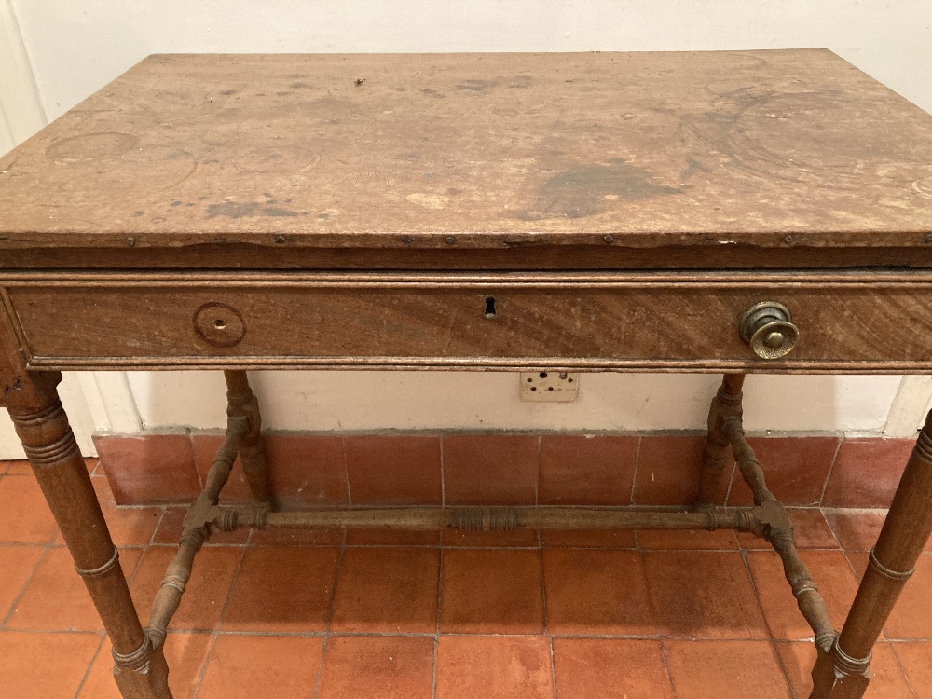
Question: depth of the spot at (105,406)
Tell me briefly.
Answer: 4.6ft.

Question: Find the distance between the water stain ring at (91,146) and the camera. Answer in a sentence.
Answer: It's 3.4ft away.

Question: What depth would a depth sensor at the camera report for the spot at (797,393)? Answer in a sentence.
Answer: It's about 4.6ft away.

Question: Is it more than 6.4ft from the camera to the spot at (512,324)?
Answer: No

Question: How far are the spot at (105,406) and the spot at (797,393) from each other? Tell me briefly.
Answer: approx 2.8ft

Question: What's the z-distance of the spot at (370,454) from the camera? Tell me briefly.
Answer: Depth: 4.7ft.

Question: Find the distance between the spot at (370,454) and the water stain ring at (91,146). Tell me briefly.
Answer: Roughly 1.8ft.

